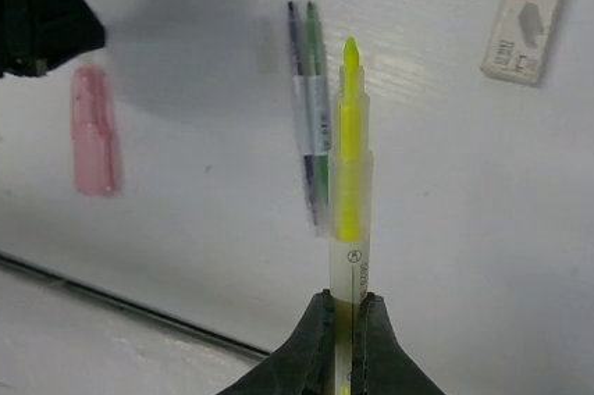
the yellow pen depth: 4.9 inches
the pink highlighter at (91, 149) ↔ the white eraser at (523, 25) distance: 11.3 inches
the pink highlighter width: 1.1 inches
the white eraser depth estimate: 11.7 inches
